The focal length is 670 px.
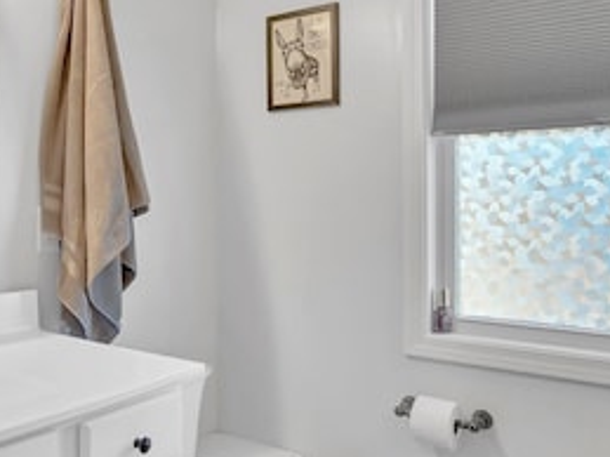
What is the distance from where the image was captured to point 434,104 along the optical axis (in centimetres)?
196

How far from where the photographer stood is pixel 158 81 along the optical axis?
200cm

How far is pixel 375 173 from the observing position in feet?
6.63

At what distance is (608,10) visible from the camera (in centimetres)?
175

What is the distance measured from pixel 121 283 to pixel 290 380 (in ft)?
2.40

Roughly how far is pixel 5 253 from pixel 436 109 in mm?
1223

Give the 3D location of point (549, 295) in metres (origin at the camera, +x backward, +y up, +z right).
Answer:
(-1.91, -0.17, 0.61)

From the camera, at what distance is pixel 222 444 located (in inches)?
86.1

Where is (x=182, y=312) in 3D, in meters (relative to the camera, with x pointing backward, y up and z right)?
(-2.13, -0.27, -0.41)

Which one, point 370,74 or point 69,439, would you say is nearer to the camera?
point 69,439

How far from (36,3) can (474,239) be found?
53.1 inches

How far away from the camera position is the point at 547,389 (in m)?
1.84

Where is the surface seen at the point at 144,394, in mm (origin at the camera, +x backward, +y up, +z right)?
(-1154, -290, -287)

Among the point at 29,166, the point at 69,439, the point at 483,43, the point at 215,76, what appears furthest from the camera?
the point at 215,76

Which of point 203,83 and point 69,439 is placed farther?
point 203,83

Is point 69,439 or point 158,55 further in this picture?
point 158,55

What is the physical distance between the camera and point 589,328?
1.86 meters

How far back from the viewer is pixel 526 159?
6.35ft

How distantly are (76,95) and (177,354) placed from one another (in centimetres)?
93

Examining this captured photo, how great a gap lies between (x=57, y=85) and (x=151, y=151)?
0.42m

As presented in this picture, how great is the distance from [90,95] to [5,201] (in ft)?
1.11

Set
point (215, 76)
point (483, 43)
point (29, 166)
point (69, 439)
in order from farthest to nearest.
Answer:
point (215, 76), point (483, 43), point (29, 166), point (69, 439)

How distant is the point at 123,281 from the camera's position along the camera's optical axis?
173 cm
